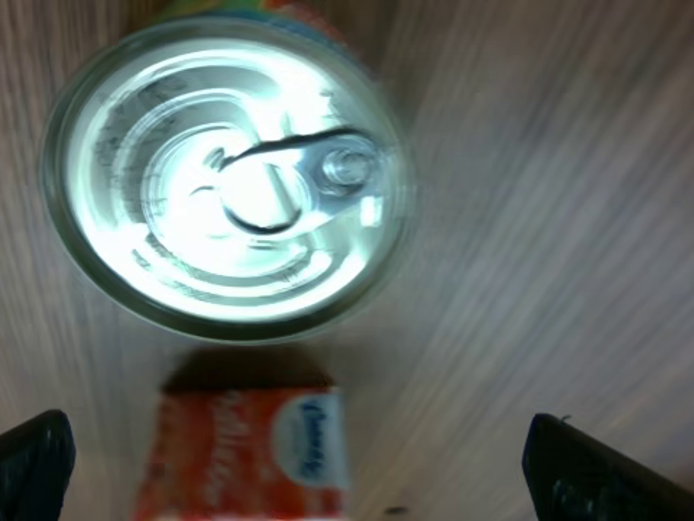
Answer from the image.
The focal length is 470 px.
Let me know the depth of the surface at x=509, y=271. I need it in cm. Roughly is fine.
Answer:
16cm
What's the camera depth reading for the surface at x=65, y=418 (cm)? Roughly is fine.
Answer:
9cm
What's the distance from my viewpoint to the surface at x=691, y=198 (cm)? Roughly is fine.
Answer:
15cm
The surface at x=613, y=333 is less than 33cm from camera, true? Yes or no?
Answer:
yes
